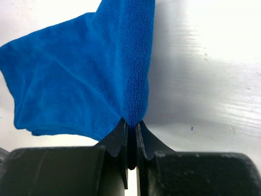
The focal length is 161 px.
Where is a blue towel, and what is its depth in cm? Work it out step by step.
Position in the image: (81, 73)
Edge pixels: (77, 17), (77, 134)
Apparent span = 134 - 17 = 117 px
Actual span ≈ 15.5 cm
Distance = focal length × actual span / apparent span = 161 × 15.5 / 117 = 21.3 cm
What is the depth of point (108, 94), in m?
0.18
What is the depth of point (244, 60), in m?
0.14
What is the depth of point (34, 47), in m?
0.23
